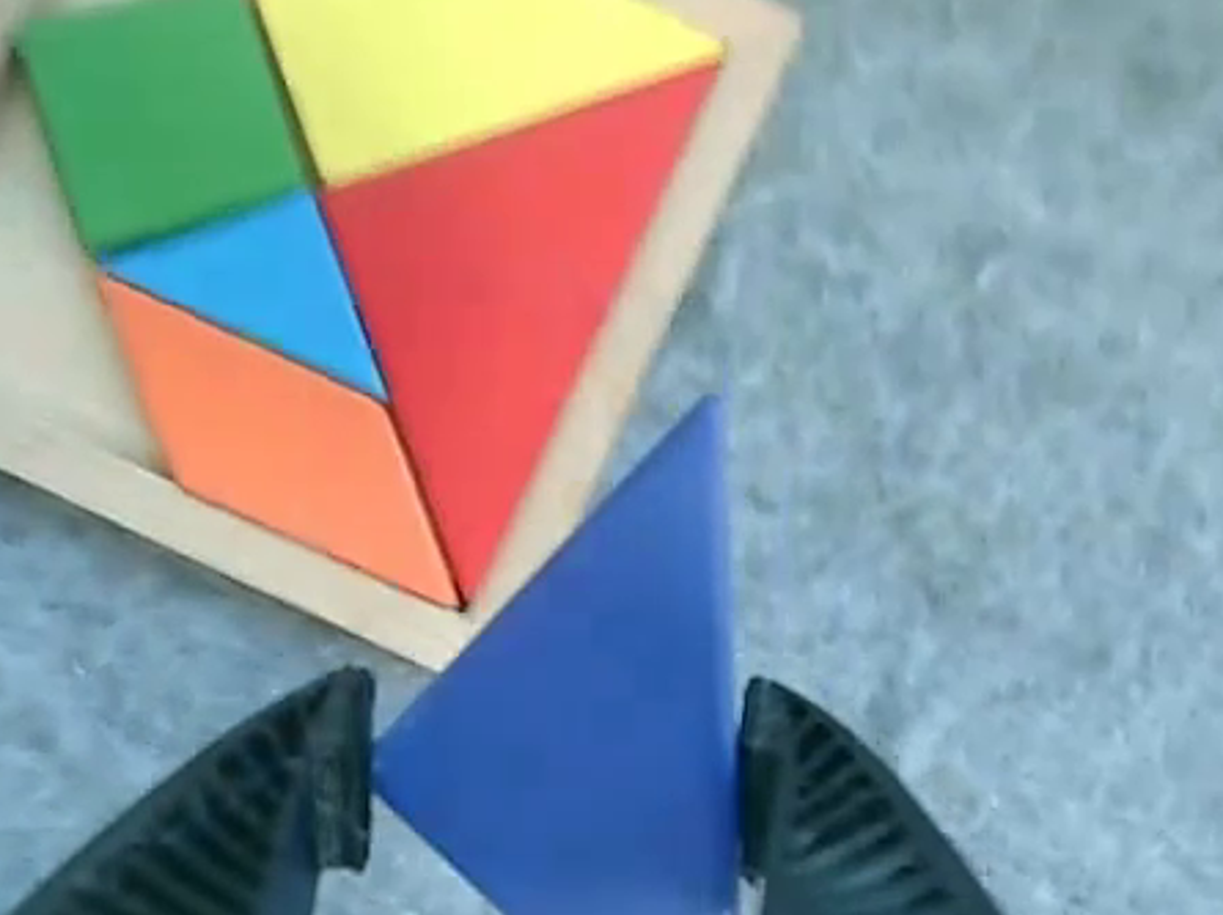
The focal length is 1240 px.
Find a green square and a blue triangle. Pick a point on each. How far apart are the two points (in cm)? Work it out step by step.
Green square: pixel (158, 94), depth ≈ 19.0 cm
Blue triangle: pixel (559, 762), depth ≈ 11.2 cm
Difference across the image ≈ 10.2 cm
Depth difference = 19.0 - 11.2 = 7.8 cm
Distance = √(difference across the image² + depth difference²) = √(10.2² + 7.8²) = 12.8 cm
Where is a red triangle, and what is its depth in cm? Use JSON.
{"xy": [487, 254], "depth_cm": 19.6}
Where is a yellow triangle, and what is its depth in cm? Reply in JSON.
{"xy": [424, 28], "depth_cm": 19.4}
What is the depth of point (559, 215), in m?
0.197
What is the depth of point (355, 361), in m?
0.194
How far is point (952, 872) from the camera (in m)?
0.095
